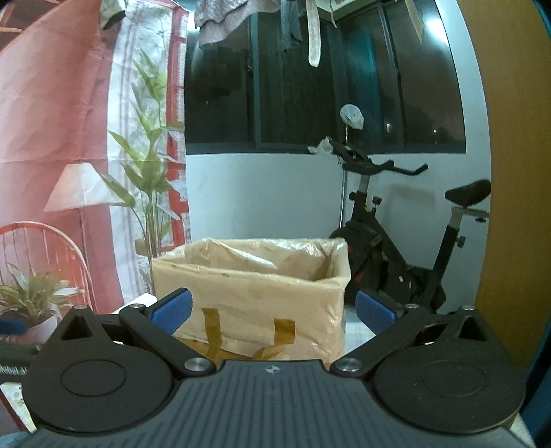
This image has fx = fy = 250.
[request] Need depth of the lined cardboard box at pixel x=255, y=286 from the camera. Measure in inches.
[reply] Looks like 12.6 in.
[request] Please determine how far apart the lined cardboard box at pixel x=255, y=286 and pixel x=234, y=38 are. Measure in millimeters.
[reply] Looks like 1726 mm.
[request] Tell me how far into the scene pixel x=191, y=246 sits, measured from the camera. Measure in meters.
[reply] Looks like 0.486 m.
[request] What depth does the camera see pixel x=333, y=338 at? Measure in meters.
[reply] Its depth is about 0.307 m.
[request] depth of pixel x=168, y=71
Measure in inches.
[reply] Close to 31.7 in.
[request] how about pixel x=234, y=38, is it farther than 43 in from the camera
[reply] yes
